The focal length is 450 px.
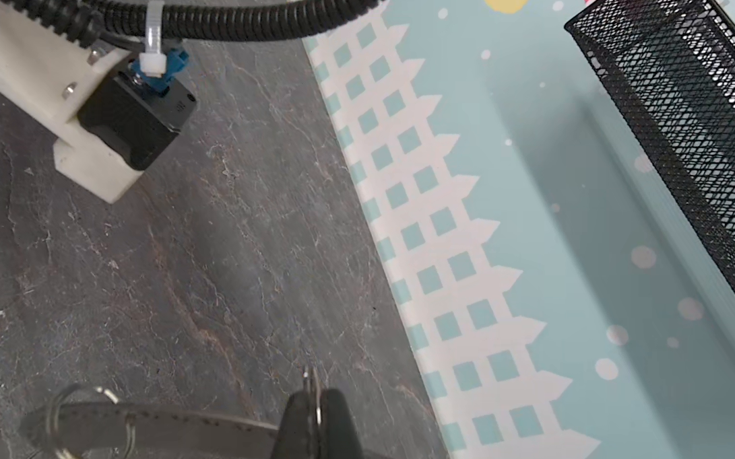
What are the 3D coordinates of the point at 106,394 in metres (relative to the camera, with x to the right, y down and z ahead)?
(-0.174, 0.101, 0.298)

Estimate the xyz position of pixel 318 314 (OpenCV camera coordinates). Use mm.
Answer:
(-55, 83, 502)

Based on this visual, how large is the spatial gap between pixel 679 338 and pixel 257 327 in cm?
42.3

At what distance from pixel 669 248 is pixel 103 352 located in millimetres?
538

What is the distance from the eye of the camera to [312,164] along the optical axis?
1.977ft

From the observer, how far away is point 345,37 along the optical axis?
71.7cm

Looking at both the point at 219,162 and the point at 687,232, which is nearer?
the point at 219,162

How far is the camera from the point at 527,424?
0.593 m

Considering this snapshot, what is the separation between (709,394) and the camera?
1.646ft

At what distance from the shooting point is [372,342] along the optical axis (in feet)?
1.835

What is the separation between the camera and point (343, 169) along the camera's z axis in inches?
25.99

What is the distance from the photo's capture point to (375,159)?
693mm

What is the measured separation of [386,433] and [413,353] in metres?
0.119

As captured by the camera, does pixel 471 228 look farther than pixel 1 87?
Yes

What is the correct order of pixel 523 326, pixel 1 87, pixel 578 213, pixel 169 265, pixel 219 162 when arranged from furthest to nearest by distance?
pixel 523 326, pixel 578 213, pixel 219 162, pixel 169 265, pixel 1 87

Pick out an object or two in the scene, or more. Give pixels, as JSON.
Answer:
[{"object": "keyring", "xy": [131, 436]}]

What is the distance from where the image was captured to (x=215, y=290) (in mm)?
405

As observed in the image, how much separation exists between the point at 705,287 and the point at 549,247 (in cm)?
14.3
